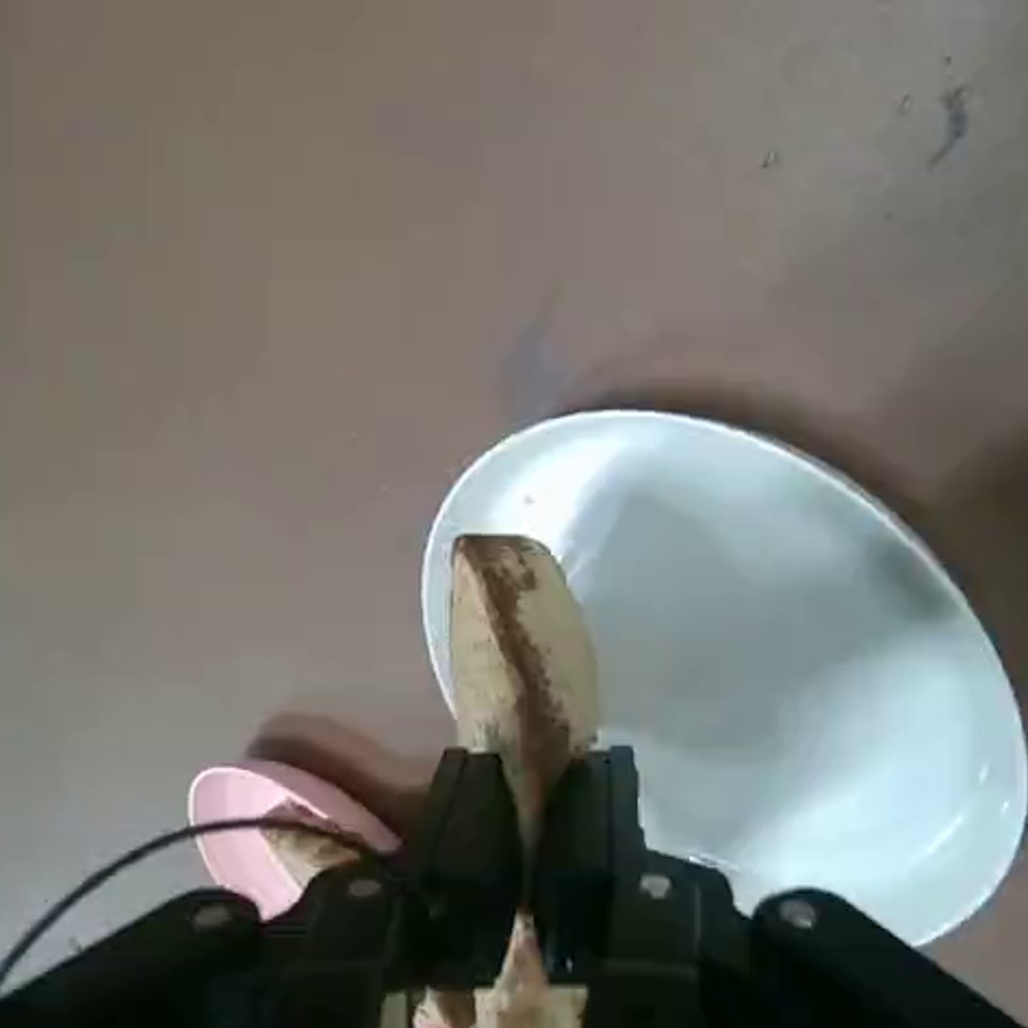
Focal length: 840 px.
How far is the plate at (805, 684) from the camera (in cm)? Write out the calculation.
Physical size: about 17.7 cm
Edge pixels: (472, 467), (1015, 848)
Size in pixels = sqrt((1015 - 472)^2 + (848 - 467)^2) = 663 px
Depth = focal length * physical size / size in pixels = 840 * 17.7 / 663 = 22.4 cm
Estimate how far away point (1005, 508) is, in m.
0.19
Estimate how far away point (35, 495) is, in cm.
45.7
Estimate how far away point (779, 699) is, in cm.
24.1
